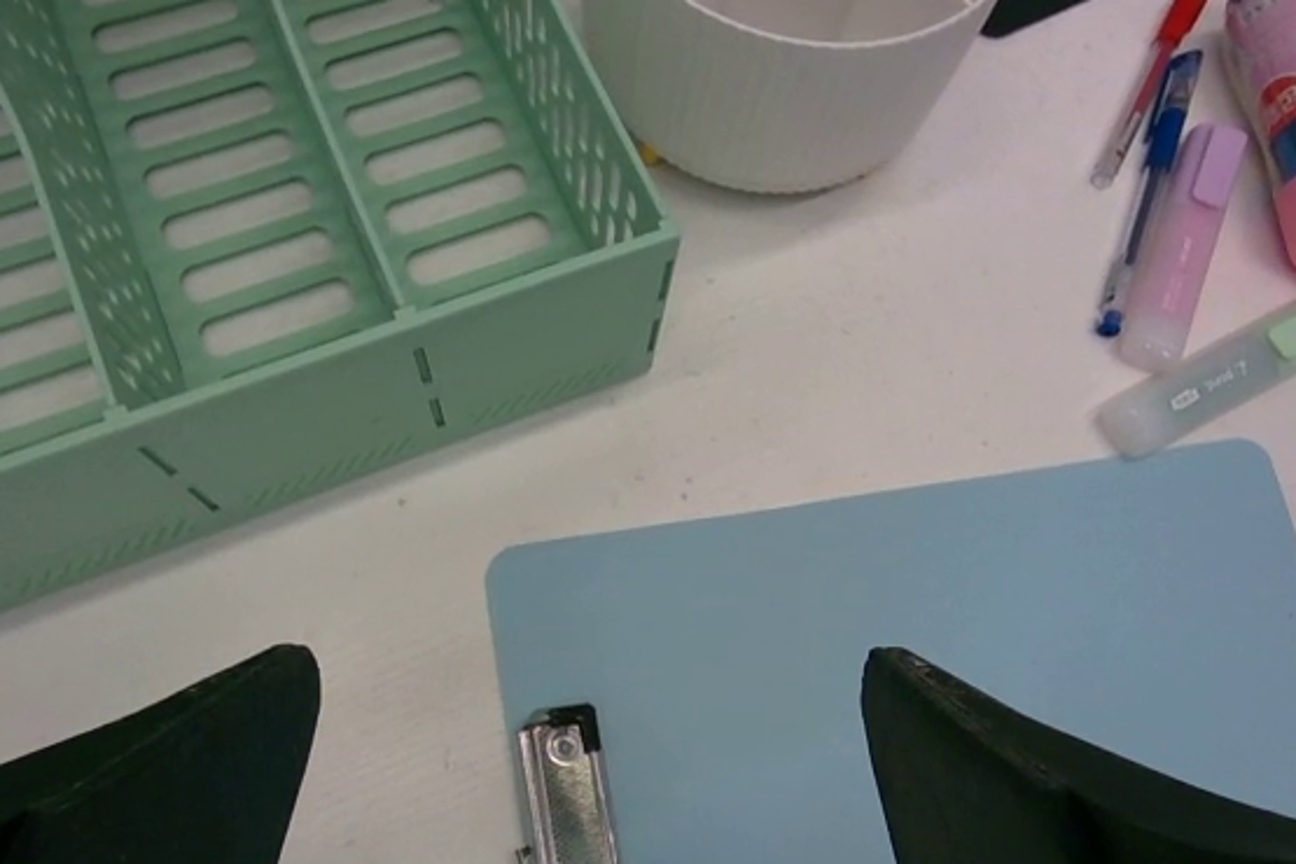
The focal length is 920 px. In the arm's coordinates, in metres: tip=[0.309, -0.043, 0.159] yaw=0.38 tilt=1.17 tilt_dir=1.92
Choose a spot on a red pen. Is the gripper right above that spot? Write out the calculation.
Red pen: at (1138, 110)
Where the gripper would land: (572, 753)
Offset right in the image ≈ 0.238 m
Offset up in the image ≈ 0.271 m
Image right, in the arm's axes = (cos(yaw), sin(yaw)) = (cos(0.38), sin(0.38)) = (0.929, 0.371)
Image up, in the arm's axes = (-sin(yaw), cos(yaw)) = (-0.371, 0.929)
Move = offset right × image right + offset up × image up = 0.238 × (0.929, 0.371) + 0.271 × (-0.371, 0.929) = (0.121, 0.340) m
New position = tip + move = (0.309, -0.043) + (0.121, 0.340) = (0.430, 0.297) m
Length of the move = √(0.121² + 0.340²) = 0.361 m
Lined up (within 0.02 m)? 0.361 ≥ 0.02, so no
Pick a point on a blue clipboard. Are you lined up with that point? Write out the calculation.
Blue clipboard: at (1126, 601)
Where the gripper would land: (572, 753)
Offset right in the image ≈ 0.204 m
Offset up in the image ≈ 0.056 m
Image right, in the arm's axes = (cos(yaw), sin(yaw)) = (cos(0.38), sin(0.38)) = (0.929, 0.371)
Image up, in the arm's axes = (-sin(yaw), cos(yaw)) = (-0.371, 0.929)
Move = offset right × image right + offset up × image up = 0.204 × (0.929, 0.371) + 0.056 × (-0.371, 0.929) = (0.169, 0.128) m
New position = tip + move = (0.309, -0.043) + (0.169, 0.128) = (0.478, 0.085) m
Length of the move = √(0.169² + 0.128²) = 0.212 m
Lined up (within 0.02 m)? 0.212 ≥ 0.02, so no
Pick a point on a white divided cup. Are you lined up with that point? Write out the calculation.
White divided cup: at (769, 94)
Where the gripper would land: (572, 753)
Offset right in the image ≈ 0.060 m
Offset up in the image ≈ 0.204 m
Image right, in the arm's axes = (cos(yaw), sin(yaw)) = (cos(0.38), sin(0.38)) = (0.929, 0.371)
Image up, in the arm's axes = (-sin(yaw), cos(yaw)) = (-0.371, 0.929)
Move = offset right × image right + offset up × image up = 0.060 × (0.929, 0.371) + 0.204 × (-0.371, 0.929) = (-0.020, 0.212) m
New position = tip + move = (0.309, -0.043) + (-0.020, 0.212) = (0.289, 0.169) m
Length of the move = √((-0.020)² + 0.212²) = 0.213 m
Lined up (within 0.02 m)? 0.213 ≥ 0.02, so no
